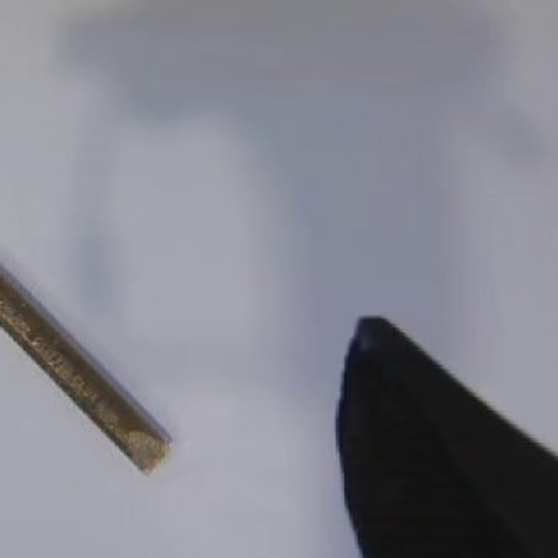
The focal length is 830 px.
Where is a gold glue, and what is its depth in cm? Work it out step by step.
Location: (41, 348)
Edge pixels: (33, 356), (62, 328)
Size in the image = sqrt((62 - 33)**2 + (356 - 328)**2) = 40 px
True size ~ 1.6 cm
Distance = focal length * true size / size in the image = 830 * 1.6 / 40 = 33.2 cm
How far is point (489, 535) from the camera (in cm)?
7.1
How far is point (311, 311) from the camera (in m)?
0.330
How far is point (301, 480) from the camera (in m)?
0.328
